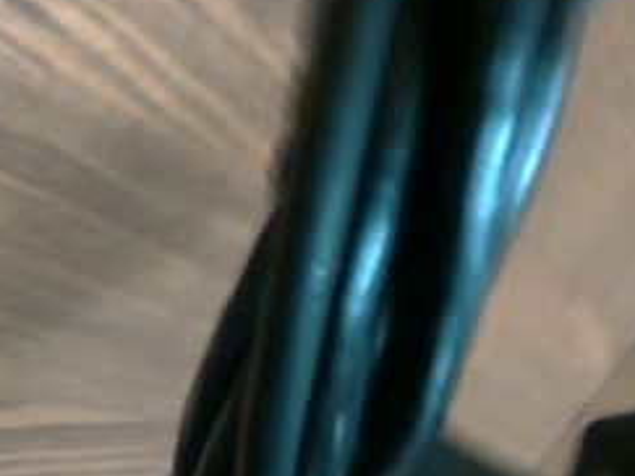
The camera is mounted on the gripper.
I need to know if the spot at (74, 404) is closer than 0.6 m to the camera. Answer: yes
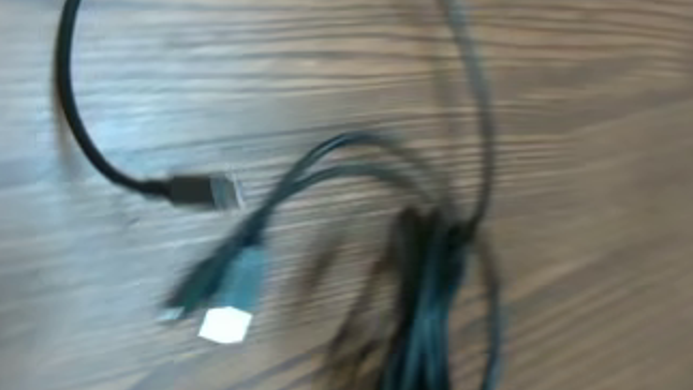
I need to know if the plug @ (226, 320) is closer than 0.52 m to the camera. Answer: yes
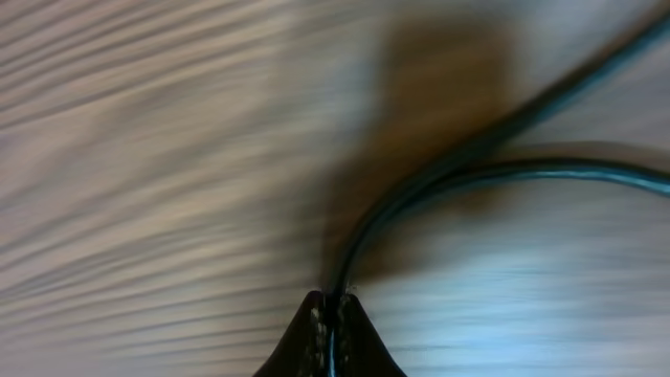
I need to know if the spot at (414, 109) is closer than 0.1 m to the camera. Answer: yes
